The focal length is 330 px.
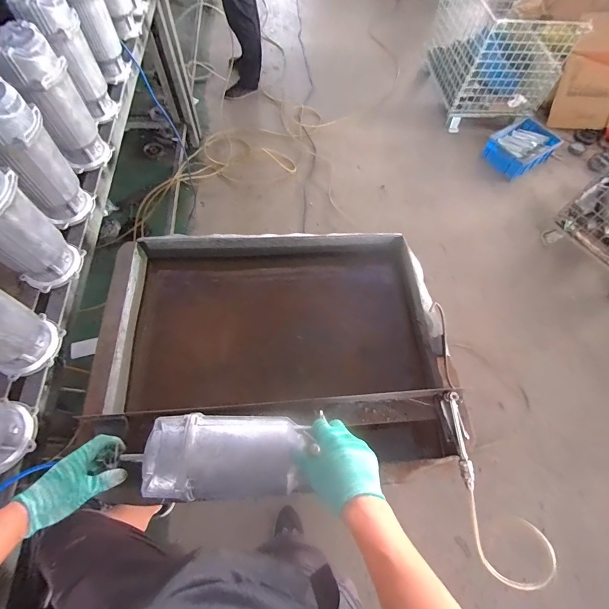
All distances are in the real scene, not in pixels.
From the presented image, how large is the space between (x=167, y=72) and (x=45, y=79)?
129.1cm

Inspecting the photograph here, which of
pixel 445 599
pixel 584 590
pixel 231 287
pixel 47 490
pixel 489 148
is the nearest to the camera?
pixel 445 599

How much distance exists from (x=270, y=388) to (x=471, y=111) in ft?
8.004

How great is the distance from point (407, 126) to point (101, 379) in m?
2.581

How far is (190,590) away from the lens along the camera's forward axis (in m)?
0.365

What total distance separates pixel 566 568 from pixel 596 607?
0.415 ft

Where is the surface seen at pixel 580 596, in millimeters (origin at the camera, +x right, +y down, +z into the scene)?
(1018, 1076, 1219)

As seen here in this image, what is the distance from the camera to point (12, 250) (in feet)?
2.187

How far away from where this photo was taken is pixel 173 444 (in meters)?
0.524

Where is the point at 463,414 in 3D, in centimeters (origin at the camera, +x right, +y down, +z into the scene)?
(32.5, 22.6, 67.8)

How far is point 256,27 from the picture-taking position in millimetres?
2213

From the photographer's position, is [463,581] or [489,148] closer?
[463,581]

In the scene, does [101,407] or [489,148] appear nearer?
[101,407]

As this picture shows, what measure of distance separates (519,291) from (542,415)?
2.285 feet

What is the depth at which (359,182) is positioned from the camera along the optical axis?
2.097 m

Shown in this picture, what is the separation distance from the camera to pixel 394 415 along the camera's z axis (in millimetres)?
683

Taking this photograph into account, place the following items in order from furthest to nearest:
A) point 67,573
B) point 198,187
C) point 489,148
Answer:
point 489,148 > point 198,187 > point 67,573

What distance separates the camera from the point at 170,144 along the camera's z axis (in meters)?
2.219

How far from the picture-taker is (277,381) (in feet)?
2.924

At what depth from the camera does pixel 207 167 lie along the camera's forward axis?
208.7cm

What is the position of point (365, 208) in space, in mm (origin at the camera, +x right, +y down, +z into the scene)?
(363, -578, 1986)

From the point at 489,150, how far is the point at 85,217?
2509 mm

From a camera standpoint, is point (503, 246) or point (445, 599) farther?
point (503, 246)
